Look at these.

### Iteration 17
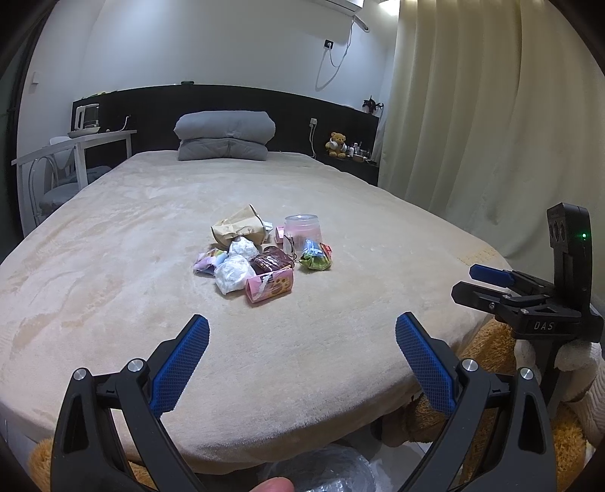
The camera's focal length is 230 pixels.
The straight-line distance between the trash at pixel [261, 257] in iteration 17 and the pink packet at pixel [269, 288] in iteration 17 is 71 mm.

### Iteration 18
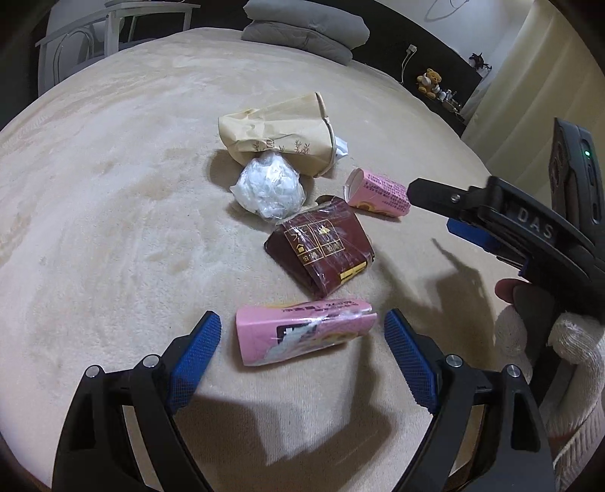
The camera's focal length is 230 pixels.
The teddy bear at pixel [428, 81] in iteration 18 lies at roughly 1287 mm from the camera.
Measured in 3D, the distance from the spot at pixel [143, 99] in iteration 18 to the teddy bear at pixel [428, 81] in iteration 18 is 1999 mm.
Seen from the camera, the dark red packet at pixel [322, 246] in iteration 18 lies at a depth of 135 mm.
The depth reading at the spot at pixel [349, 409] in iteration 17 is 225 mm.
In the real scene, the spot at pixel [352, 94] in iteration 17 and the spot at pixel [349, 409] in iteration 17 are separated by 2588 mm, point to point.
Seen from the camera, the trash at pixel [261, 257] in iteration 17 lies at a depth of 350 mm.
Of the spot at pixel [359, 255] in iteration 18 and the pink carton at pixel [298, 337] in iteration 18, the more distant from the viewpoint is the spot at pixel [359, 255] in iteration 18.
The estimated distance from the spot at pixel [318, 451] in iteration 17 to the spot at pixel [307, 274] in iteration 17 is 417 mm.
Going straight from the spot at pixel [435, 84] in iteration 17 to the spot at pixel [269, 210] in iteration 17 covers 1884 mm.
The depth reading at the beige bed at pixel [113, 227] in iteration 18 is 115 mm.
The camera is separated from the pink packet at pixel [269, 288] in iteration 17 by 294 mm.
